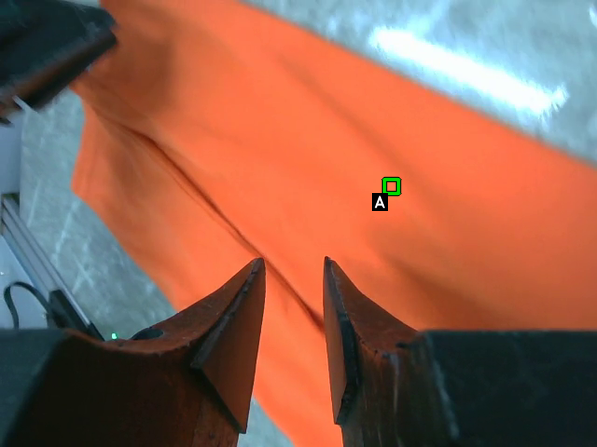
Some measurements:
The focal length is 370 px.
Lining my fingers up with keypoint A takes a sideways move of 1.8 inches right.
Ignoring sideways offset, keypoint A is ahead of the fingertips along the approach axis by 1.8 inches.
